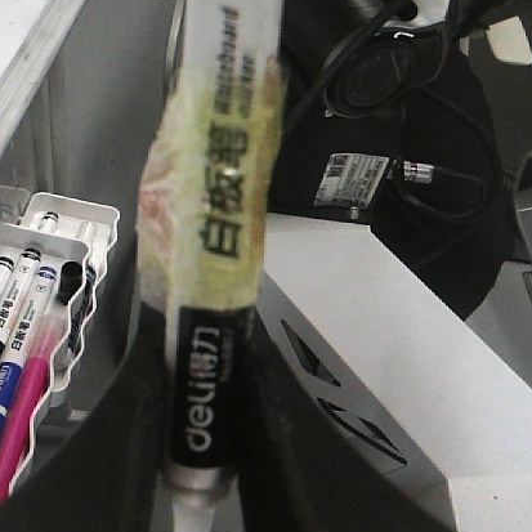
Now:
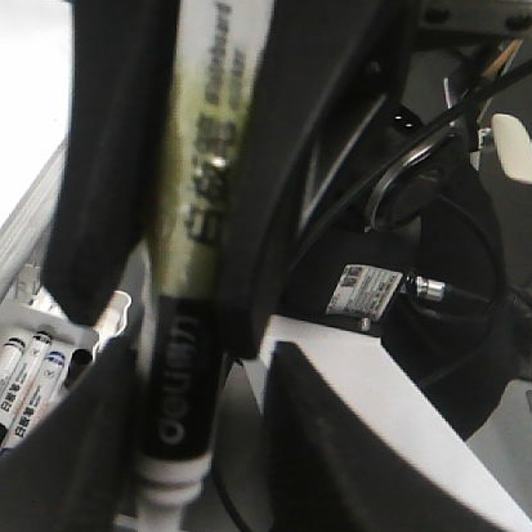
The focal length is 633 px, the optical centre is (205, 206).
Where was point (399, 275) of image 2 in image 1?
[386, 159]
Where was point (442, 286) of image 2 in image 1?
[431, 168]
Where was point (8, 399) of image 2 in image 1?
[1, 316]
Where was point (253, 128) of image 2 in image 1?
moved
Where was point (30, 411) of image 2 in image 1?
[25, 325]
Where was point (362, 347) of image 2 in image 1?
[352, 236]
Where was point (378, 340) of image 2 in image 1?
[367, 228]
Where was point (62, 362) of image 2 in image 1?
[53, 276]
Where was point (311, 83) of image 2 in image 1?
moved
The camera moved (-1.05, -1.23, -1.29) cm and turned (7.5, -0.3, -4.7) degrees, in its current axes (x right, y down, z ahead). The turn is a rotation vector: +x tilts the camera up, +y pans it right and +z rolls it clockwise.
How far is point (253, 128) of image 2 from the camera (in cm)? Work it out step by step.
Same point in image 1: it moved, so can't triangulate
Depth by eye ≈ 8.9 cm
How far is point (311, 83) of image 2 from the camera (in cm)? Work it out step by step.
Same point in image 1: it moved, so can't triangulate
Depth by eye ≈ 9.1 cm
